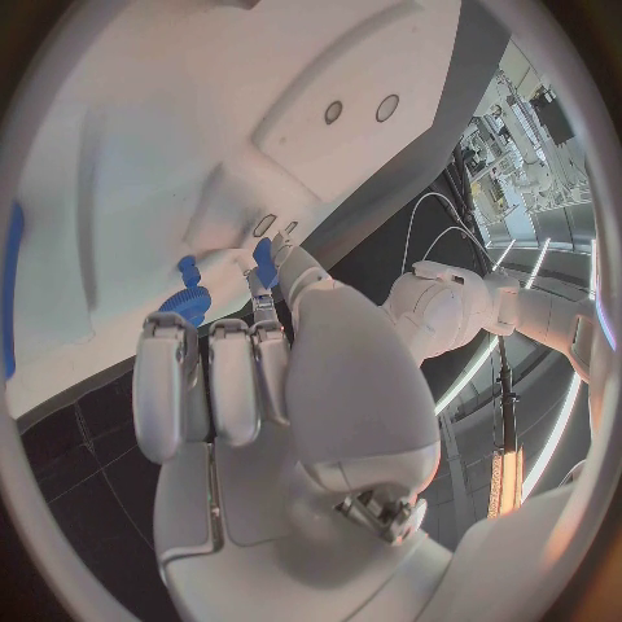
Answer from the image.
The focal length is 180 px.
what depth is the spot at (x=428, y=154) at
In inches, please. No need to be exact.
about 8 in
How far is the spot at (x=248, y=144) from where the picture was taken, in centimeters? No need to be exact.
about 7 cm
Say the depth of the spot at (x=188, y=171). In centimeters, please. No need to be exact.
about 6 cm
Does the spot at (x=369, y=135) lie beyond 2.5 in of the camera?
yes
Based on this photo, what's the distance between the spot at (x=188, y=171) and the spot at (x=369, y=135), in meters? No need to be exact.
about 0.13 m
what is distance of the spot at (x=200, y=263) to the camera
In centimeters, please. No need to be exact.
about 13 cm
